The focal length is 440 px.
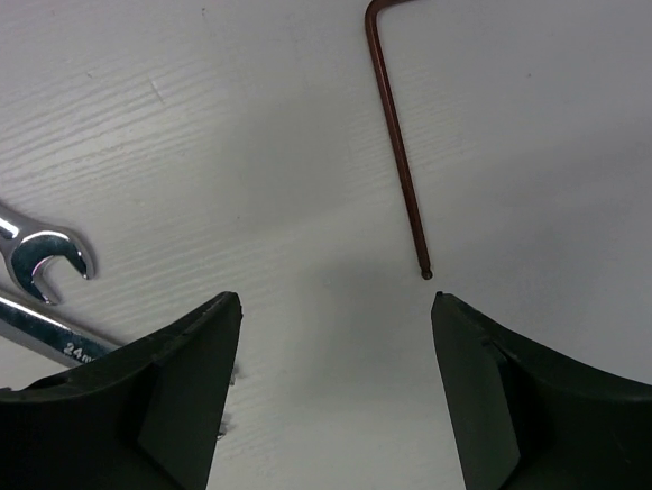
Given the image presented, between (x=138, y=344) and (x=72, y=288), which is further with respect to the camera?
(x=72, y=288)

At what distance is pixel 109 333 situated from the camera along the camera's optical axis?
0.206 meters

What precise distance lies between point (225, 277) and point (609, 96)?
0.629 feet

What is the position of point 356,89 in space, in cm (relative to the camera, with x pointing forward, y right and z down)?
(19.0, 1.3, -6.7)

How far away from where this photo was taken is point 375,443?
220 millimetres

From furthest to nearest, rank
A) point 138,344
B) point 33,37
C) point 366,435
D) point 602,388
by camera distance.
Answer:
point 366,435 > point 33,37 > point 138,344 > point 602,388

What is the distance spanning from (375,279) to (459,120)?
8.0cm

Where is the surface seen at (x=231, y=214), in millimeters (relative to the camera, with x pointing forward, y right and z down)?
(198, -42, -14)

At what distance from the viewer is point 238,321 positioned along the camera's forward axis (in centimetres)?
15.2

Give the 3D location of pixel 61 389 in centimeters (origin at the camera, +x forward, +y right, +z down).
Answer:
(7.0, -4.2, 2.3)

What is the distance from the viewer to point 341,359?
8.32 inches

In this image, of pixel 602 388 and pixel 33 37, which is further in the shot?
pixel 33 37

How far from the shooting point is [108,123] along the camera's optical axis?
19.0 cm

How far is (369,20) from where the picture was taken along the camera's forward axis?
0.602ft

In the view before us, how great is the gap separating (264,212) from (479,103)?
10.7 centimetres

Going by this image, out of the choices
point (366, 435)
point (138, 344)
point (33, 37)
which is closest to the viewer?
point (138, 344)

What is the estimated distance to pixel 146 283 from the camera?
20.3cm

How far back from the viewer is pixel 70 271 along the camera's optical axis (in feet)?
0.657

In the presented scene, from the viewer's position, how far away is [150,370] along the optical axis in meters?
0.083

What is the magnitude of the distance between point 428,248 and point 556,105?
8.5 cm

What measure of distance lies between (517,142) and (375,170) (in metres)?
0.065

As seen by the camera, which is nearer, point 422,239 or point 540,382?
point 540,382

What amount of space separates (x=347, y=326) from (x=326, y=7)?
0.141 m
